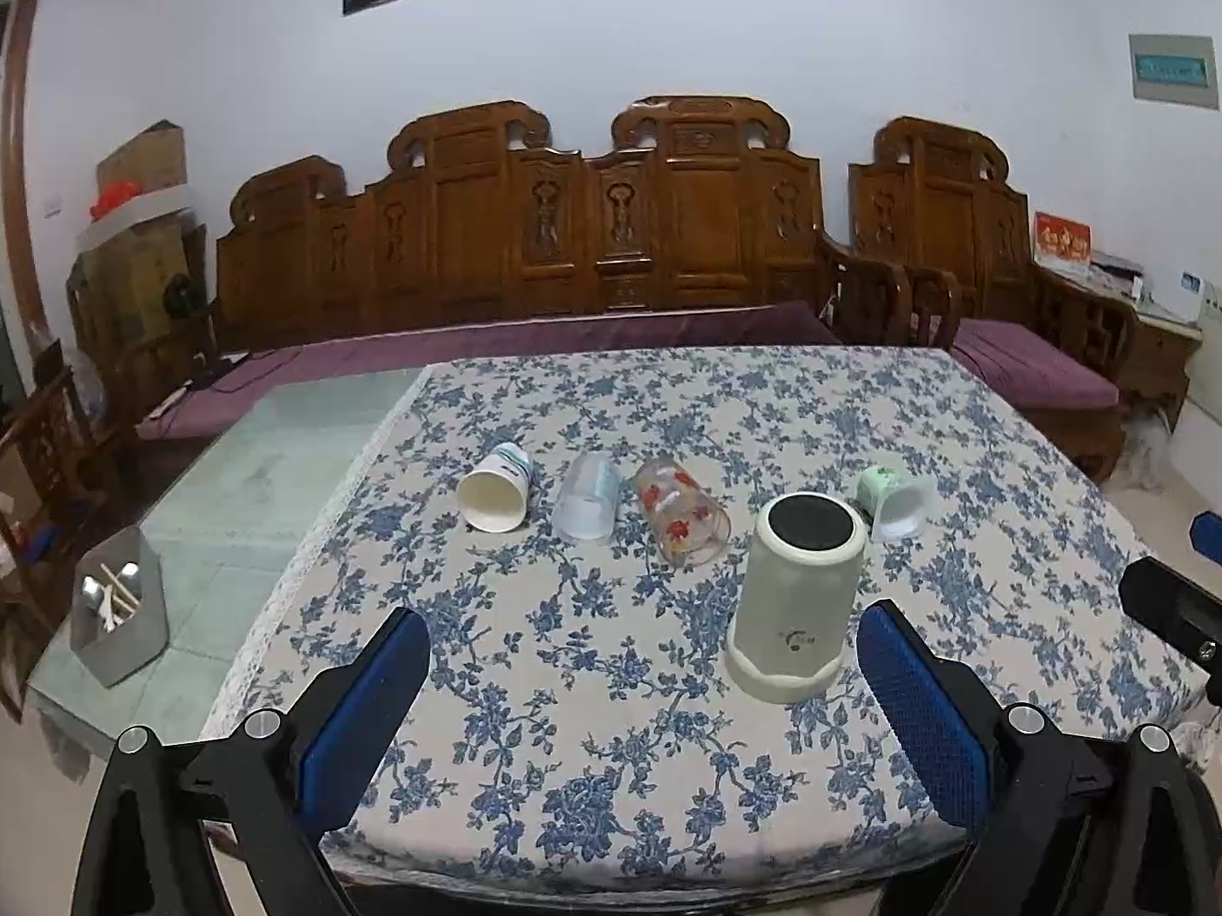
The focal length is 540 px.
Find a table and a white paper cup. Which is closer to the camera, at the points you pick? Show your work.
Table: pixel (558, 779), depth ≈ 30.0 cm
White paper cup: pixel (497, 487), depth ≈ 50.1 cm
Comparison: 30.0 < 50.1
Answer: table
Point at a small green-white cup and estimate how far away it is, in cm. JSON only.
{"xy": [897, 500], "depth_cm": 46.7}
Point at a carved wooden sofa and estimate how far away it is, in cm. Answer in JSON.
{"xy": [558, 234], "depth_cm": 144.7}
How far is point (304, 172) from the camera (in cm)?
133.2
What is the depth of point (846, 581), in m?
0.297
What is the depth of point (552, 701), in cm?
35.3
